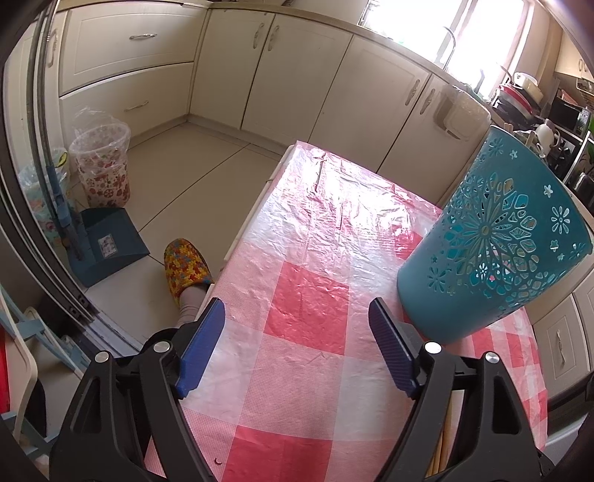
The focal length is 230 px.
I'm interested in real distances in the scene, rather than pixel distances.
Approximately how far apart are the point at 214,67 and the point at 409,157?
3.578 ft

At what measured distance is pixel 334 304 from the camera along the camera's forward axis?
15.7 cm

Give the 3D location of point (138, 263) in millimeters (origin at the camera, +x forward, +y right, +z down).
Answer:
(545, -452, 65)

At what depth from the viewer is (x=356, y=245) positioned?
0.676 feet

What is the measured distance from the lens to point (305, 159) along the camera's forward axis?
0.273 metres

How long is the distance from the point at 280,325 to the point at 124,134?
29.27 inches

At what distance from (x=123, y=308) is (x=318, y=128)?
1056mm

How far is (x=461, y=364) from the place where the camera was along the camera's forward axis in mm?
60

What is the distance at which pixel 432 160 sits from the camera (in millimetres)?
904

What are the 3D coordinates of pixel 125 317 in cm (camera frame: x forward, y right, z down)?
(43.9, -43.3, 19.4)

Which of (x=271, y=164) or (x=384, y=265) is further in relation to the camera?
(x=271, y=164)

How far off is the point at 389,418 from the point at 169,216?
0.794 meters

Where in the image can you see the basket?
(494, 241)

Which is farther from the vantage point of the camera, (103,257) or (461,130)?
(461,130)

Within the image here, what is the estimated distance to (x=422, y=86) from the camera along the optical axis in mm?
703

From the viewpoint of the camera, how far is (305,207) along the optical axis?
8.35 inches

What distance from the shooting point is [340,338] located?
0.140m

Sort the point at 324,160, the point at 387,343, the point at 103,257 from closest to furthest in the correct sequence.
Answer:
the point at 387,343 < the point at 324,160 < the point at 103,257
